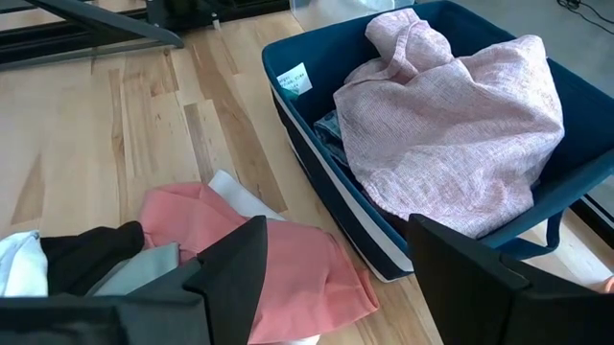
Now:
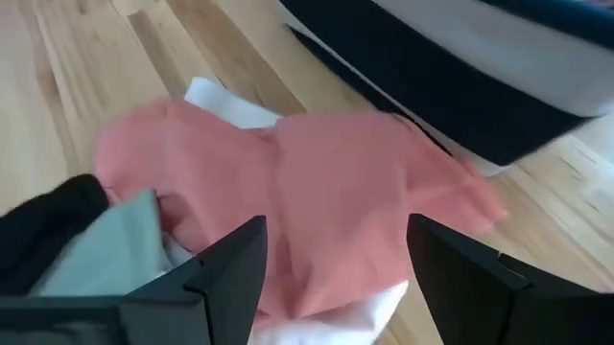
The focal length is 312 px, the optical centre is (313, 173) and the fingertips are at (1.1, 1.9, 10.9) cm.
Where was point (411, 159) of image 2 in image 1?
[333, 265]
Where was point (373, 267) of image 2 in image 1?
[295, 324]
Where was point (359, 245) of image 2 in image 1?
[290, 310]
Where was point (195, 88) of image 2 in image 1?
[218, 178]
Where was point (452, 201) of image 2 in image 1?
[348, 295]
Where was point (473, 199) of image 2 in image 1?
[360, 297]
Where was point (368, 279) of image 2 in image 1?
[291, 330]
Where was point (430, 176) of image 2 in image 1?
[340, 278]
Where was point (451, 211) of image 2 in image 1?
[346, 301]
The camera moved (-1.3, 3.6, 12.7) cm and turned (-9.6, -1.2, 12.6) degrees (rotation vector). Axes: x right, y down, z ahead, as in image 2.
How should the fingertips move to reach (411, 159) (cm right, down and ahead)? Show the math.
Match in image 1: (333, 265)
Lens distortion: small
Without the rotation = (333, 265) rotated by (9.6, 1.2, -12.6) degrees = (352, 204)
Parallax in x = 352 − 411 = -59 px
Pixels from centre = 352 − 313 = 39 px
Depth = (focal length × move right − pixels from centre × move ahead) / parallax = (312 × (-1.3) − 39 × 12.7) / (-59) = (-405.6 − 495.3) / (-59) = -900.9 / (-59) = 15.3 cm
Right of the camera = (x − centre x) × depth / focal length = (411 − 313) × 15.3 / 312 = 4.8 cm
Down from the camera = (y − centre y) × depth / focal length = (159 − 173) × 15.3 / 312 = -0.7 cm
Offset = (right, down, depth) − fingertips = (4.8, -0.7, 15.3) − (1.1, 1.9, 10.9) = (3.7, -2.6, 4.4) cm
Between the fingers? no
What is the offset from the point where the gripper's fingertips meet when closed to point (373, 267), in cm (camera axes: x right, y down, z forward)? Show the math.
Match in image 1: (295, 324)
Lens distortion: small
Without the rotation = (295, 324) rotated by (9.6, 1.2, -12.6) degrees = (328, 264)
Parallax in x = 328 − 373 = -45 px
Pixels from centre = 328 − 313 = 15 px
Depth = (focal length × move right − pixels from centre × move ahead) / parallax = (312 × (-1.3) − 15 × 12.7) / (-45) = (-405.6 − 190.5) / (-45) = -596.1 / (-45) = 13.2 cm
Right of the camera = (x − centre x) × depth / focal length = (373 − 313) × 13.2 / 312 = 2.5 cm
Down from the camera = (y − centre y) × depth / focal length = (267 − 173) × 13.2 / 312 = 4.0 cm
Offset = (right, down, depth) − fingertips = (2.5, 4.0, 13.2) − (1.1, 1.9, 10.9) = (1.4, 2.1, 2.3) cm
Between the fingers? no
